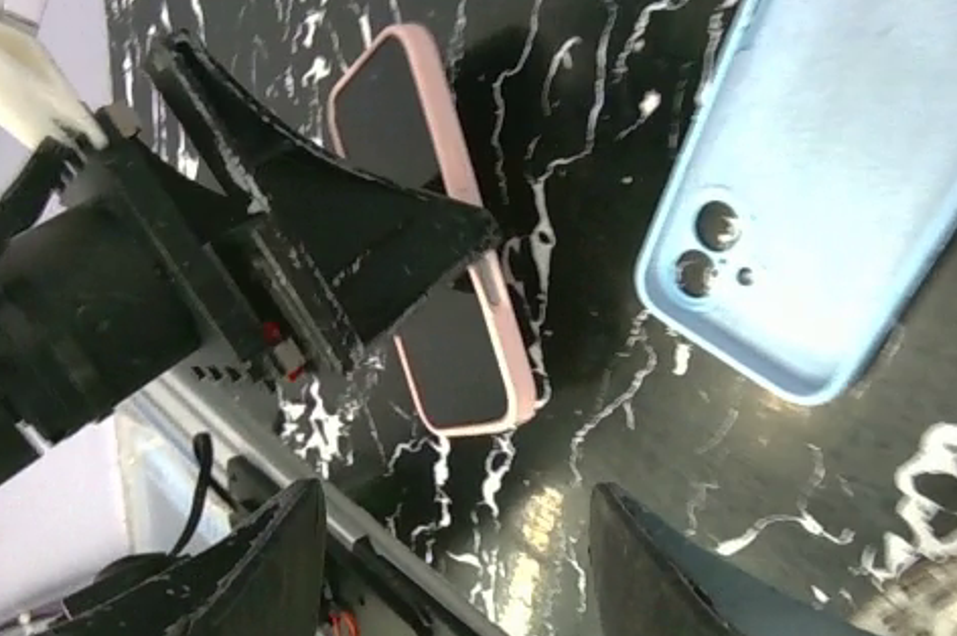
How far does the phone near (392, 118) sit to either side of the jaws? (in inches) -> Just about 1.0 in left.
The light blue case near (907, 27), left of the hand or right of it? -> right
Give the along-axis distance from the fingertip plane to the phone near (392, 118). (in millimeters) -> 188 mm ahead.
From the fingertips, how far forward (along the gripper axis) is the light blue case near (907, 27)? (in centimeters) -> Around 11.6 cm forward.
